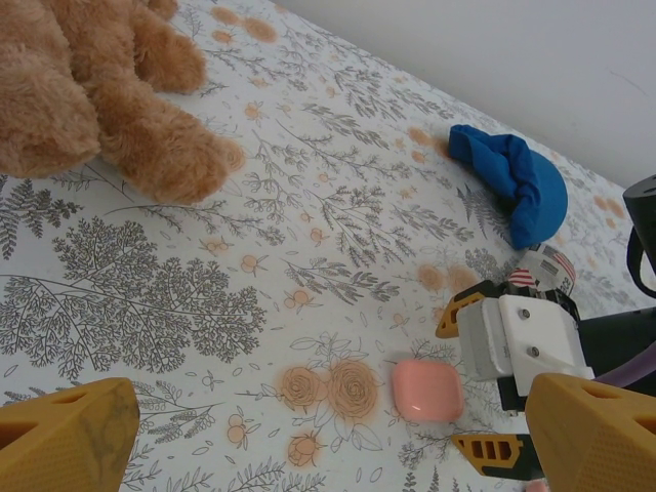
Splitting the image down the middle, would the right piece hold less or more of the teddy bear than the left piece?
less
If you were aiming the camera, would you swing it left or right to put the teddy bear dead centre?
left
